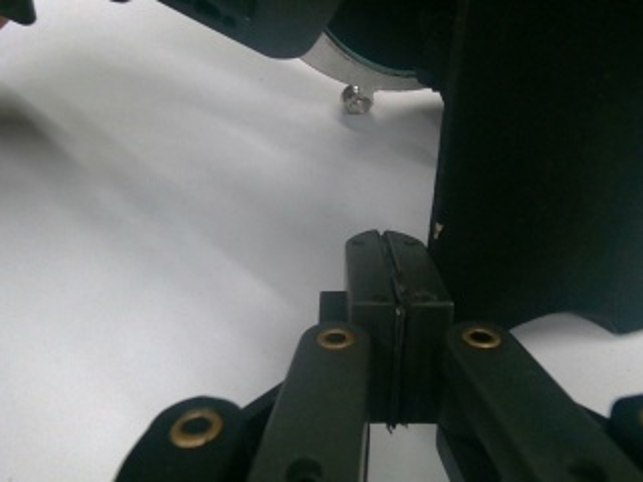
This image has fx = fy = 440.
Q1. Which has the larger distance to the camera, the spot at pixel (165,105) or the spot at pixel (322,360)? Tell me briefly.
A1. The spot at pixel (165,105) is more distant.

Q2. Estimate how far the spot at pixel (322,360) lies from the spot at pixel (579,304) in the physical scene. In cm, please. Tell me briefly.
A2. Best guess: 8.4 centimeters.

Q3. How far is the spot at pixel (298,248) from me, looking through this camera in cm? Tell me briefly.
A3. Depth: 13.6 centimeters.

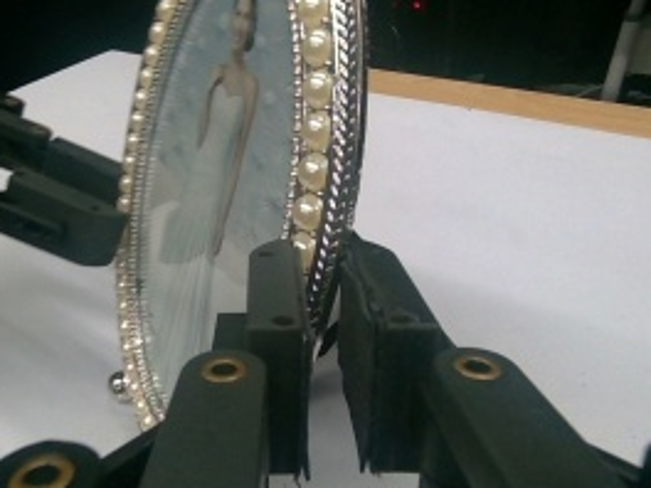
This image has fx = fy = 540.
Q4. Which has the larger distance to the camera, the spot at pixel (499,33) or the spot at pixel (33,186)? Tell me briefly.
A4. The spot at pixel (499,33) is more distant.

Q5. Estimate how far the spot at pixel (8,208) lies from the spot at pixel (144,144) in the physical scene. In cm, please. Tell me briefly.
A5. Best guess: 5.3 centimeters.

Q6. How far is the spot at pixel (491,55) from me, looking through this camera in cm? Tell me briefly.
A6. Depth: 166.4 centimeters.

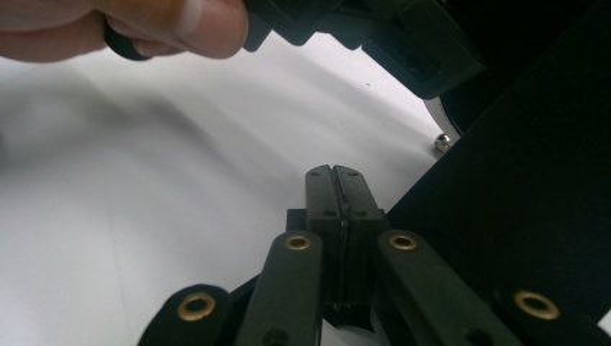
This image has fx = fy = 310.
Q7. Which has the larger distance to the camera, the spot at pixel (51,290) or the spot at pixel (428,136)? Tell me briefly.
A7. The spot at pixel (428,136) is more distant.

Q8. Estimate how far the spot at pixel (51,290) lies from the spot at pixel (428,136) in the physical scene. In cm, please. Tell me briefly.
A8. Best guess: 19.4 centimeters.

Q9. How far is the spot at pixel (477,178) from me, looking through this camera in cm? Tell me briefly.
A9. Depth: 9.1 centimeters.

